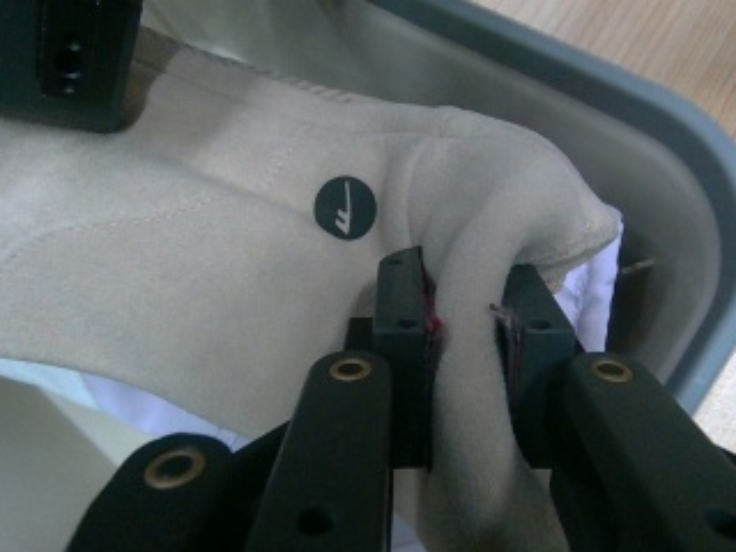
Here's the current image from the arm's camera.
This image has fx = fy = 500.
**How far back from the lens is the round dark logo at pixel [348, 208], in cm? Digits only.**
11.3

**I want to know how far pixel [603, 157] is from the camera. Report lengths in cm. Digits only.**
12.6

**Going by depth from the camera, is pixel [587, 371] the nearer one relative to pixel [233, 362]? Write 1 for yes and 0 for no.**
1

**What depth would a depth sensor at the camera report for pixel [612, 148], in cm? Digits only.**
12.2

